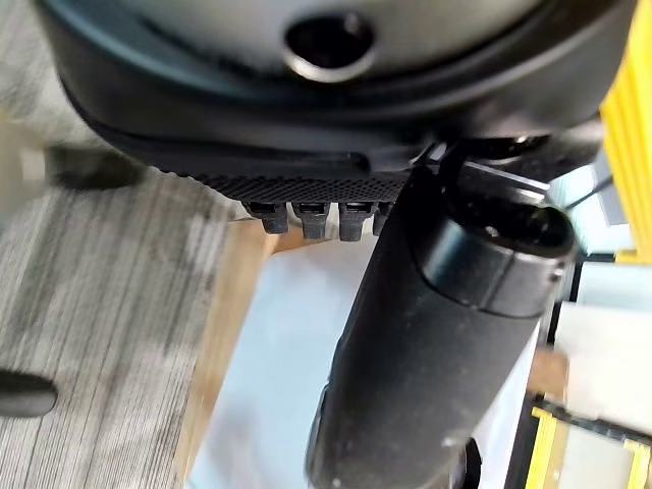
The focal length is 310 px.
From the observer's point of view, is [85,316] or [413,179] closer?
[413,179]

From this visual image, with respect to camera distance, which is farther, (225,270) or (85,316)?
(225,270)

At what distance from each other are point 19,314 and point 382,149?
63.2cm

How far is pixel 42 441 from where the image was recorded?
477 millimetres

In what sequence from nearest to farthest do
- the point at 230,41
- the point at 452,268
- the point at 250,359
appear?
the point at 230,41 → the point at 452,268 → the point at 250,359

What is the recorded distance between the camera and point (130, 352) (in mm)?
543

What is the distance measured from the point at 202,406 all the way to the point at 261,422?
0.807 ft

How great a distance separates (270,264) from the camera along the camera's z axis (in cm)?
48.9

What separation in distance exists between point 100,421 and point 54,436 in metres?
0.06

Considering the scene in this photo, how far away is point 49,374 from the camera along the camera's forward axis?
1.576ft

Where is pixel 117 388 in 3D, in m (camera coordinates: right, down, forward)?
(-0.388, 0.230, 0.536)

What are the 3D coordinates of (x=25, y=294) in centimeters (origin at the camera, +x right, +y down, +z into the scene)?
(-46.9, 5.8, 45.6)

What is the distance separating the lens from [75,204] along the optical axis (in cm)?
48.2

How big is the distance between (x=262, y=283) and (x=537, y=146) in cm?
45.9

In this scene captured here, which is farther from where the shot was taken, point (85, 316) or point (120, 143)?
point (85, 316)

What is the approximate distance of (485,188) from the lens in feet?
0.22

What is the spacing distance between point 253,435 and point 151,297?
0.32 m

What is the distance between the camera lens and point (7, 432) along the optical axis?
0.45 m

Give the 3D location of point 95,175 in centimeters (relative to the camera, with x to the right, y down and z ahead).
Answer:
(-39.2, -12.8, 49.3)

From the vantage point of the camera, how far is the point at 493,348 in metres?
0.07

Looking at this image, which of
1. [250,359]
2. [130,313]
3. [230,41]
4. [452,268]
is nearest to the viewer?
[230,41]

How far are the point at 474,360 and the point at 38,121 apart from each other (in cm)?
64.2

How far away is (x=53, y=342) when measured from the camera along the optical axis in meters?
0.48
